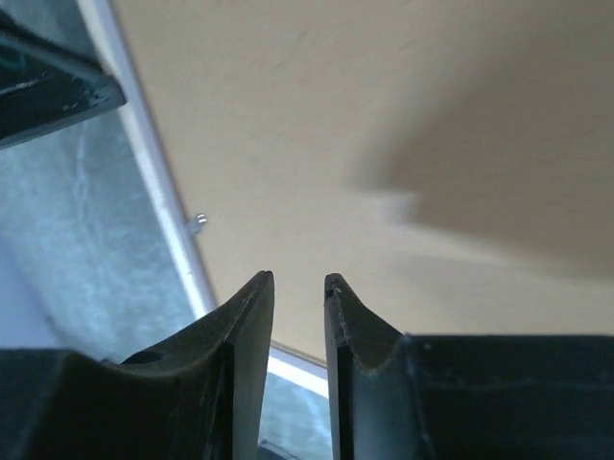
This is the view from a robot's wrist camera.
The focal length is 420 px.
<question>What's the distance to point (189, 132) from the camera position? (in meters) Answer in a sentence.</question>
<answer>In this image, the depth of point (189, 132) is roughly 0.236 m.</answer>
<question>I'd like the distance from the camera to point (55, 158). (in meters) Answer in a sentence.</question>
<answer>The camera is separated from point (55, 158) by 0.376 m.</answer>
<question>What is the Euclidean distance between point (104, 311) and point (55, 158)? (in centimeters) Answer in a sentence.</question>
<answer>The vector from point (104, 311) to point (55, 158) has a length of 20.4 cm.</answer>
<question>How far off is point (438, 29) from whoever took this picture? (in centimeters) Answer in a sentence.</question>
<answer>Point (438, 29) has a depth from the camera of 13.3 cm.</answer>
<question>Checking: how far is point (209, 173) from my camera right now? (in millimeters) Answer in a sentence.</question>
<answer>From the viewpoint of this photo, point (209, 173) is 241 mm away.</answer>
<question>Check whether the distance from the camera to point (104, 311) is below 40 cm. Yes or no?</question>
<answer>No.</answer>
